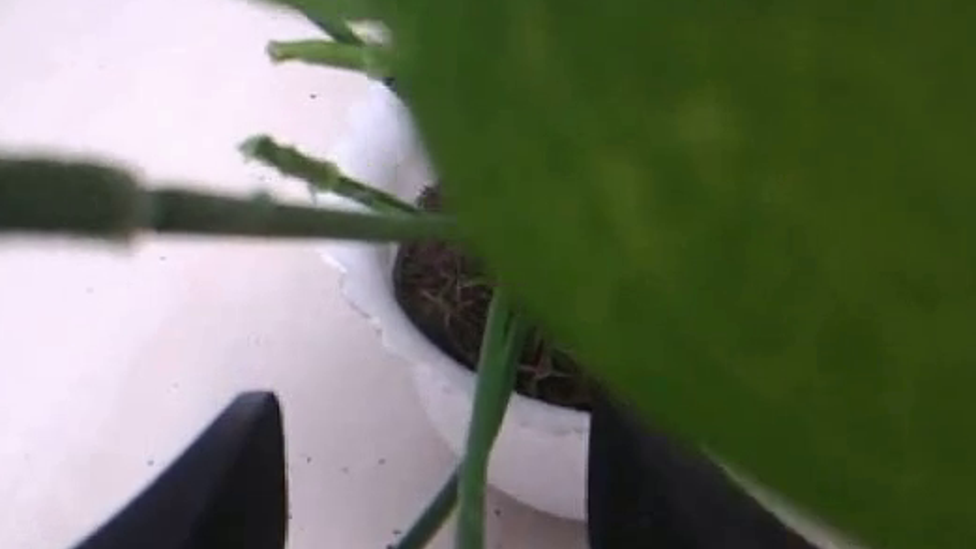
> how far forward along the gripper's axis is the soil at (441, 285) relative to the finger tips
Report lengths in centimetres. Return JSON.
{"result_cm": 8.5}
